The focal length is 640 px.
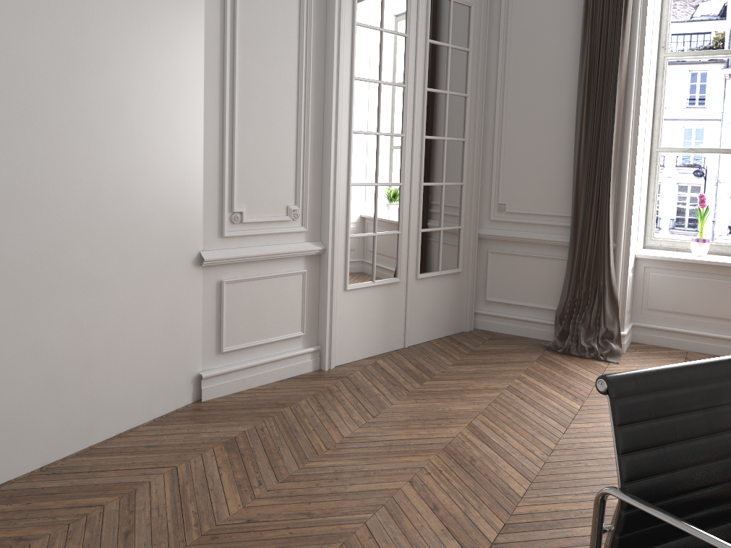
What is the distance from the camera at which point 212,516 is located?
8.04 ft

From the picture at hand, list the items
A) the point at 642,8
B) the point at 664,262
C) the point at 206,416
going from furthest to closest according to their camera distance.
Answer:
the point at 664,262, the point at 642,8, the point at 206,416

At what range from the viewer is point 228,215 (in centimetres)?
350

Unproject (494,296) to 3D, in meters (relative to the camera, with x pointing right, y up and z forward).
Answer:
(1.03, -0.17, 5.13)

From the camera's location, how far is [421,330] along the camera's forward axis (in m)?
4.74

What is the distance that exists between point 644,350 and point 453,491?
270cm

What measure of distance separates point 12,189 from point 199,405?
1.51 m

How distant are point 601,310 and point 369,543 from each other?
9.60 feet

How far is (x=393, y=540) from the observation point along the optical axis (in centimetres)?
234

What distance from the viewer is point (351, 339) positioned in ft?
13.9

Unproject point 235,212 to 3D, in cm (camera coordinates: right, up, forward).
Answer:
(-72, 34, 352)

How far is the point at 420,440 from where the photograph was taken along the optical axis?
3142 millimetres

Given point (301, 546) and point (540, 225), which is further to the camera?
point (540, 225)

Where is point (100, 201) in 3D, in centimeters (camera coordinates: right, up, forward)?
(-118, 32, 283)

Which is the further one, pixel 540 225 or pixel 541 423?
pixel 540 225

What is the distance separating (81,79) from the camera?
2656mm

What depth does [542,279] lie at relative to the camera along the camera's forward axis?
492 cm

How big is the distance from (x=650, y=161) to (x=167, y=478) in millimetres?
4231

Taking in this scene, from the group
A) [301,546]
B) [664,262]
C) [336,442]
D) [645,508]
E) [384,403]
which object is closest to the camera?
[645,508]

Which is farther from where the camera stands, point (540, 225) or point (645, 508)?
point (540, 225)

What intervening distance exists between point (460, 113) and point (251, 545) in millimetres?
3412

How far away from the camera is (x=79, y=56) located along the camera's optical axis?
263cm

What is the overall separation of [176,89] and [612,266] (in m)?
3.17
